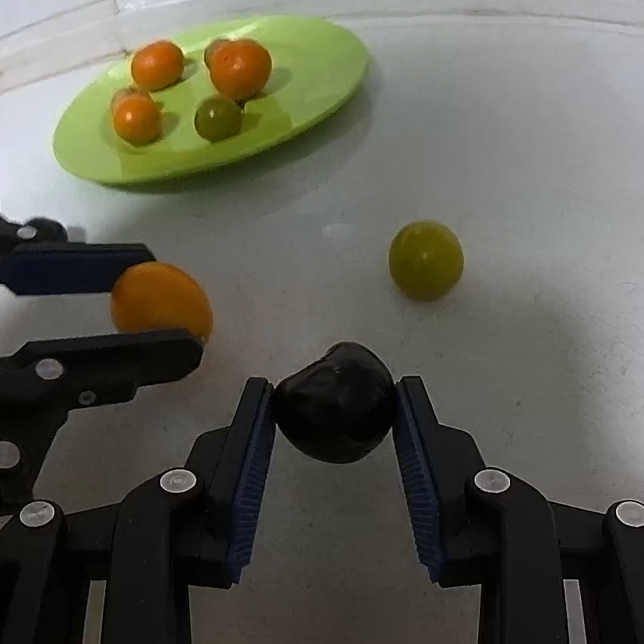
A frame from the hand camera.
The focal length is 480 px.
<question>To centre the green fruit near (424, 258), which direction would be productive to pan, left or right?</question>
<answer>right</answer>
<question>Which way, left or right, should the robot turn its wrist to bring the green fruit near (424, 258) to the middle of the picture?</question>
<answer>right</answer>
